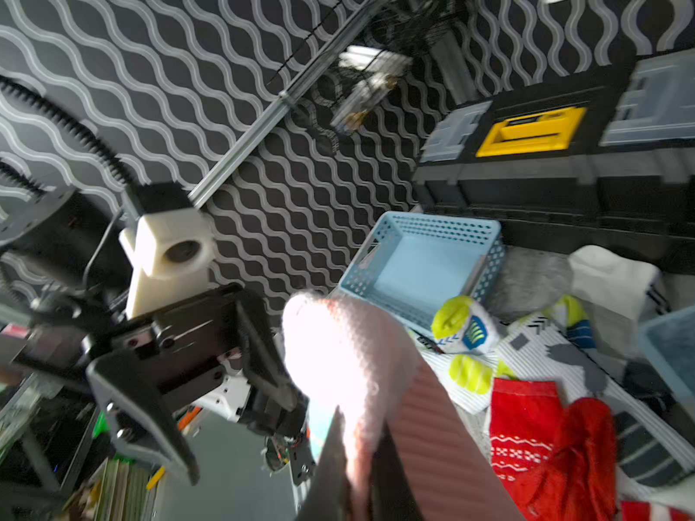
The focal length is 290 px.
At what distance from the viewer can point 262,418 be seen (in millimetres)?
530

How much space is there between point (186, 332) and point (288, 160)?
0.545 meters

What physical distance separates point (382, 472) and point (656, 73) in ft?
1.594

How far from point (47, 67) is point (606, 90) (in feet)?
2.761

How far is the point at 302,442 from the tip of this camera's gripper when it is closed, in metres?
0.565

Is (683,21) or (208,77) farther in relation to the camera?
(208,77)

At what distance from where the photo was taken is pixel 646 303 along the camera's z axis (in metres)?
0.314

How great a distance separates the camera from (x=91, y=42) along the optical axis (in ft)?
1.656

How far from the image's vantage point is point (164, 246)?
0.164 m

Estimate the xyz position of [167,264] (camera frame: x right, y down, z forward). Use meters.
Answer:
(-0.104, 0.002, 0.174)

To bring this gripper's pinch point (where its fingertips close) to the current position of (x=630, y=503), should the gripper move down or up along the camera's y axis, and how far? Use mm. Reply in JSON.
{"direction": "down", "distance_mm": 158}

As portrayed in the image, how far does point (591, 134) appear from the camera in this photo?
1.061 ft

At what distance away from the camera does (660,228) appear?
0.293 m

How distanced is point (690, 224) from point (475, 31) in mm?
523

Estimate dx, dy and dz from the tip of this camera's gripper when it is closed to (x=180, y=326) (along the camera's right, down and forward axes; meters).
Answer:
(-0.115, -0.008, 0.104)

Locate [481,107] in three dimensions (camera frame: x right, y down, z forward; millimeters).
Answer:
(240, -255, 502)

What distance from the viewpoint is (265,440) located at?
2.137ft

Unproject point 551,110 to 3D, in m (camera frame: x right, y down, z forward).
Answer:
(0.285, -0.194, 0.388)

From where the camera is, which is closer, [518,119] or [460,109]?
[518,119]

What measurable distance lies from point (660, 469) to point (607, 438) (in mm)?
46

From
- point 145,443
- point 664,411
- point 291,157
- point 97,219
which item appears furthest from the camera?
point 291,157

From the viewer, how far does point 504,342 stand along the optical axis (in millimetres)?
389

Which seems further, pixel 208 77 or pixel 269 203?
pixel 269 203

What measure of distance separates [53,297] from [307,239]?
1.793 feet

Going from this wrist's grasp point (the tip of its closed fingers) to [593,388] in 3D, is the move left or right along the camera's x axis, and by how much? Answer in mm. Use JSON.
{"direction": "right", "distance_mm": 264}

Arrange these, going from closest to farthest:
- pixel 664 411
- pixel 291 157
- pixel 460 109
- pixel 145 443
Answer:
pixel 145 443
pixel 664 411
pixel 460 109
pixel 291 157

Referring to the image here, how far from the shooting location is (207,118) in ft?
1.967
